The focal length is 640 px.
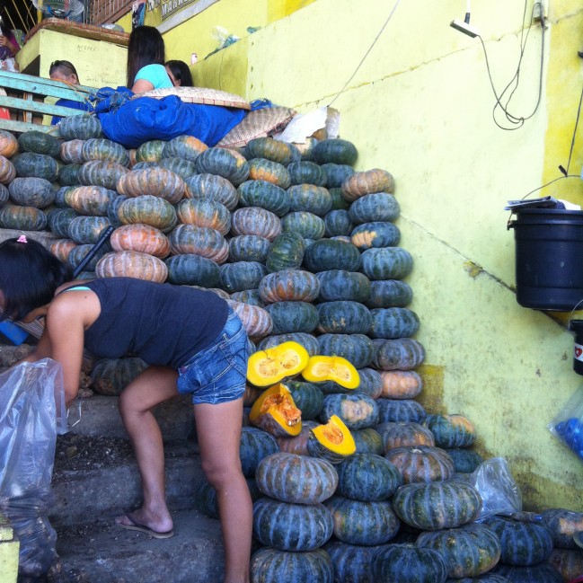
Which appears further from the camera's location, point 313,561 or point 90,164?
point 90,164

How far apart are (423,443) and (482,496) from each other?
48 centimetres

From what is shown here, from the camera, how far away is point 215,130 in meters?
6.27

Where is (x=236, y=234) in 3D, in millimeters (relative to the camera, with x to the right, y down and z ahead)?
(-457, -480, 5316)

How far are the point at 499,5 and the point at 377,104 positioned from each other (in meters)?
1.33

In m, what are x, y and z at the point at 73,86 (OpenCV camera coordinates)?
(-2.25, -2.11, 6.57)

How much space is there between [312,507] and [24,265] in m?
1.84

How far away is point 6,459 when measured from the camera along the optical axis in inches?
92.1

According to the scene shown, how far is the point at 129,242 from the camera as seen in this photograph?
4559 mm

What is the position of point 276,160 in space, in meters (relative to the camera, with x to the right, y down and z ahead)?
(-0.14, -1.19, 5.80)

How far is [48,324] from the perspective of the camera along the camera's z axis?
7.68 ft

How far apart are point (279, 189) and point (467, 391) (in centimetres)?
228

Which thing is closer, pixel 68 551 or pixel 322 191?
pixel 68 551

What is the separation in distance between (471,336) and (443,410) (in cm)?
59

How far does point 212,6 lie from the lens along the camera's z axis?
27.2 feet

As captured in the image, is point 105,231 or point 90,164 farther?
point 90,164

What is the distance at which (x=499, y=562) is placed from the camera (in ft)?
11.1

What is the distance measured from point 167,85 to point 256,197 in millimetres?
2099

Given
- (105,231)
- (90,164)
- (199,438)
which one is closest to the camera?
(199,438)

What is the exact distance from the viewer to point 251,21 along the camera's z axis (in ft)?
24.9

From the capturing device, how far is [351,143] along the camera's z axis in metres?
5.90

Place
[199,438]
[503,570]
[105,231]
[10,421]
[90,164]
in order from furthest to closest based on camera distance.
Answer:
[90,164] > [105,231] > [503,570] > [199,438] > [10,421]

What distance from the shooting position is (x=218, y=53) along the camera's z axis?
26.0 ft
